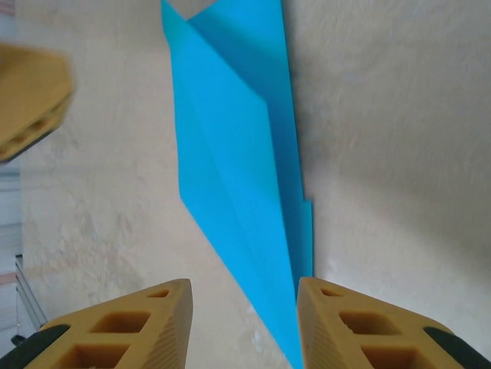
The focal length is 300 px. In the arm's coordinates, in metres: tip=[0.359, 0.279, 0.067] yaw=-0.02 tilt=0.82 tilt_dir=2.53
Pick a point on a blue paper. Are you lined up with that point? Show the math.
Blue paper: at (241, 188)
Spot straight below the gripper: (328, 254)
Gap right in the picture: about -0.040 m
Gap up in the picture: about 0.028 m
Picture right, in the arm's axes = (cos(yaw), sin(yaw)) = (cos(-0.02), sin(-0.02)) = (1.000, -0.020)
Picture up, in the arm's axes = (-sin(yaw), cos(yaw)) = (0.020, 1.000)
Move = gap right * picture right + gap up * picture up = -0.040 * (1.000, -0.020) + 0.028 * (0.020, 1.000) = (-0.039, 0.029) m
New position = tip + move = (0.359, 0.279) + (-0.039, 0.029) = (0.320, 0.308) m
Length of the move = sqrt((-0.039)^2 + 0.029^2) = 0.049 m
Lined up (within 0.02 m)? 0.049 >= 0.02, so no
